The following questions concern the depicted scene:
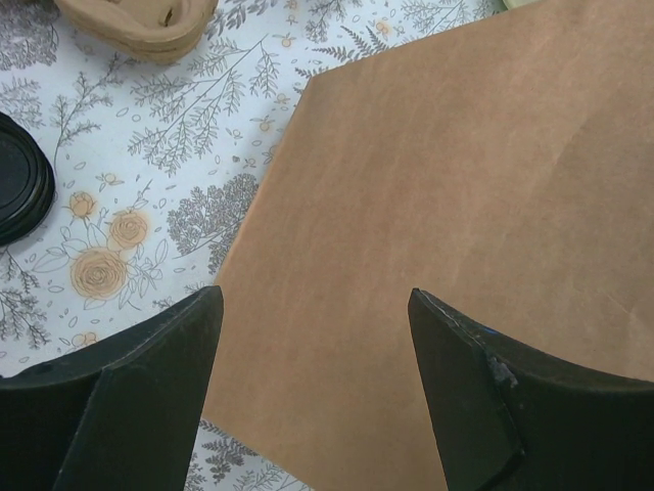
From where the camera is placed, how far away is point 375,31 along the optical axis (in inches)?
16.21

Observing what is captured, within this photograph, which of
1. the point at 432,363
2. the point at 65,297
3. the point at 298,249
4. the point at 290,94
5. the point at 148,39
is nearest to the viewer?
the point at 432,363

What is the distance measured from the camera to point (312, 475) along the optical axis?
18.4 centimetres

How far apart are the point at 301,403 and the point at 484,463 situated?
0.132 m

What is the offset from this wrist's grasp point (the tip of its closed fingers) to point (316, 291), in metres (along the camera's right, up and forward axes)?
(0.000, -0.005, 0.077)

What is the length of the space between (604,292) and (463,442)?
0.289 feet

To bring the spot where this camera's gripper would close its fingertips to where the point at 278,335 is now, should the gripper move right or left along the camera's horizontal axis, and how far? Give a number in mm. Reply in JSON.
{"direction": "left", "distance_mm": 22}

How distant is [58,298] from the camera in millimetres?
299

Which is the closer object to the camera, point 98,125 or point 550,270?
point 550,270

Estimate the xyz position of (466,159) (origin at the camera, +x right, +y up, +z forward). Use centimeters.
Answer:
(7.2, 4.4, 19.4)

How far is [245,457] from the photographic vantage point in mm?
326

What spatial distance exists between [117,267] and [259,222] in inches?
4.92

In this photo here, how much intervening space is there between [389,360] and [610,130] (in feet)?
0.430

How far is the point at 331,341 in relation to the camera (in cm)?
20.7

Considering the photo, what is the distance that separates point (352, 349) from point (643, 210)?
0.131 metres

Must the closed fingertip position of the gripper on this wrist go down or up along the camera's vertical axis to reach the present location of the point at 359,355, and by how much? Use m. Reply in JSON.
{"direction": "down", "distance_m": 0.033}

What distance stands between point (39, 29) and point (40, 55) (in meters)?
0.022

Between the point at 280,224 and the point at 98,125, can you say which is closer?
the point at 280,224

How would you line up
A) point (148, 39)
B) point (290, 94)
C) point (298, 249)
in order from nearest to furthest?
1. point (298, 249)
2. point (148, 39)
3. point (290, 94)

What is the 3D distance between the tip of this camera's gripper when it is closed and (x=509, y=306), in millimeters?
78

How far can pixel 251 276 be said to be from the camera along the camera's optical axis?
26.7 centimetres

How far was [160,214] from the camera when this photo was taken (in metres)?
0.328

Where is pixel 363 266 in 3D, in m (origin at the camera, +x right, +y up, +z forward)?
(0.023, -0.009, 0.211)

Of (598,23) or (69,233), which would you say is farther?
(69,233)

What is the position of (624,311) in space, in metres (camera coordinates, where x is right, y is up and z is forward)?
(0.106, -0.022, 0.137)

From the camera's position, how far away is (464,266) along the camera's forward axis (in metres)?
0.176

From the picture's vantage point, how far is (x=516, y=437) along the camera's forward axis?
0.070 meters
